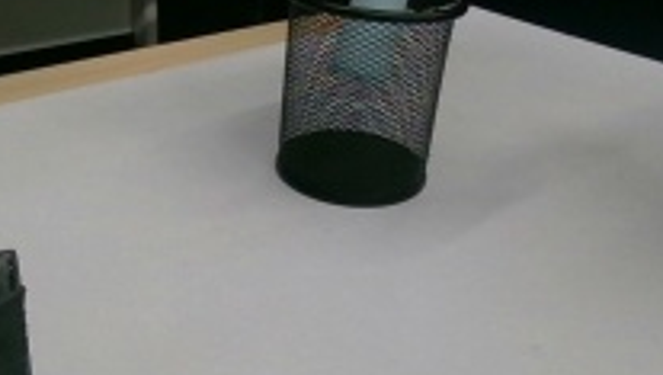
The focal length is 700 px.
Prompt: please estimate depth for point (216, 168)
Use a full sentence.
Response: The distance from the camera to point (216, 168) is 0.378 meters.

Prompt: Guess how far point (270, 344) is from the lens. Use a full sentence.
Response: The photo places point (270, 344) at a depth of 0.260 meters.

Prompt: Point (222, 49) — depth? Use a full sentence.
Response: Along the camera's viewing axis, point (222, 49) is 0.623 meters out.

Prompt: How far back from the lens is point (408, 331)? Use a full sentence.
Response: In camera coordinates, point (408, 331) has a depth of 0.276 meters.

